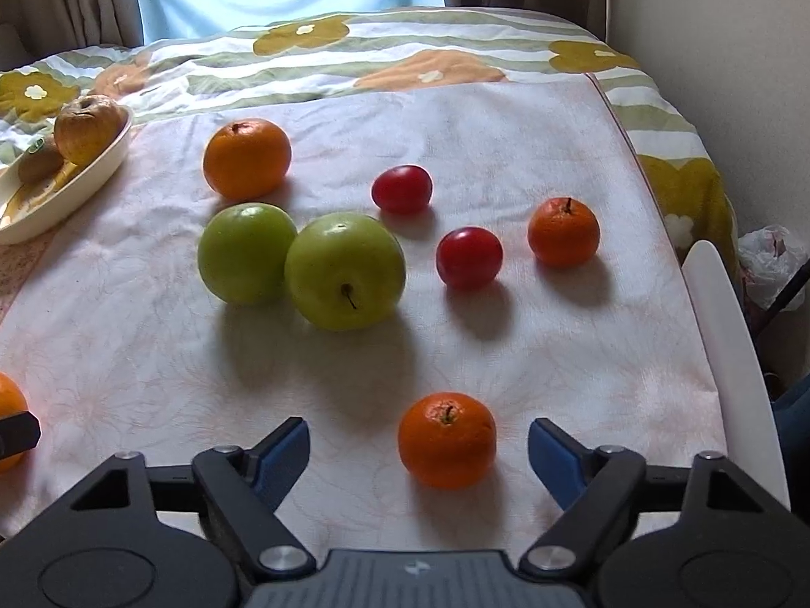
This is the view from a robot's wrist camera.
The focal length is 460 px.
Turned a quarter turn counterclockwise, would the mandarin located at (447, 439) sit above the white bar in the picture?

no

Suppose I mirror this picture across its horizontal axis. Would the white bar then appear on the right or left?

right

